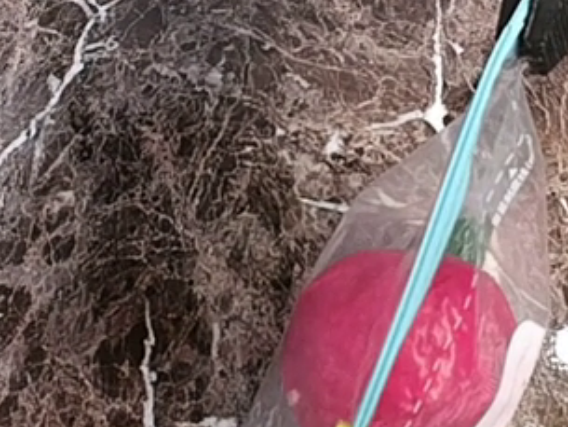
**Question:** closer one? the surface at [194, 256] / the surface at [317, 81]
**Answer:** The surface at [194, 256].

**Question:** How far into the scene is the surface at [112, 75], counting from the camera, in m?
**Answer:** ~0.361 m.

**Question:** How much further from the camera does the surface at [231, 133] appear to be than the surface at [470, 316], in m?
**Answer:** ~0.191 m.

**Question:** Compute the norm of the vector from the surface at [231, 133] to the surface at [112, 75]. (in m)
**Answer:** ~0.081 m.

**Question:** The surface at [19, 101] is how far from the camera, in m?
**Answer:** ~0.349 m.

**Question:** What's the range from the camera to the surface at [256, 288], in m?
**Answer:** ~0.319 m.

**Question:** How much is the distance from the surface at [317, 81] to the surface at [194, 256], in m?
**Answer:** ~0.129 m.

